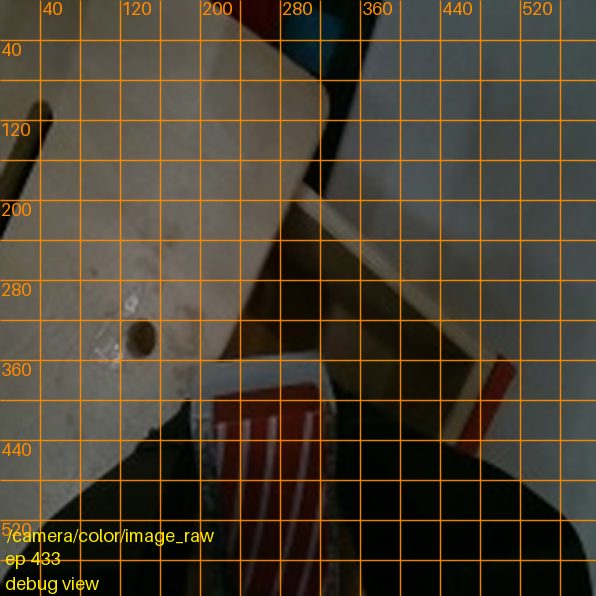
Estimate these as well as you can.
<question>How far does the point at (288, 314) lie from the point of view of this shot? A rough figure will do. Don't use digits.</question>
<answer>Twenty-six centimetres</answer>
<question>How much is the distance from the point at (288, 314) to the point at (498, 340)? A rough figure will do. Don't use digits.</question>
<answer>Ten centimetres</answer>
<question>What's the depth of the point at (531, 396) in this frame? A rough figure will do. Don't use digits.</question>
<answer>Twenty-six centimetres</answer>
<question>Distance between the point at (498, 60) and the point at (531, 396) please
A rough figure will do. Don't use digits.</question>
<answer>Twelve centimetres</answer>
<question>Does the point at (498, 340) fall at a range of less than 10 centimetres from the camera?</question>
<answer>No</answer>
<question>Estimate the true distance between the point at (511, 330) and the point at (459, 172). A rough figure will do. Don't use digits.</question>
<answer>Six centimetres</answer>
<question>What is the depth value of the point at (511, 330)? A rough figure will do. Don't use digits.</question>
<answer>Twenty-six centimetres</answer>
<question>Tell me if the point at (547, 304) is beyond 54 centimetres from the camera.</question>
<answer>No</answer>
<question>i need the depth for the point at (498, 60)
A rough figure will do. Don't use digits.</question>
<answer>Twenty-seven centimetres</answer>
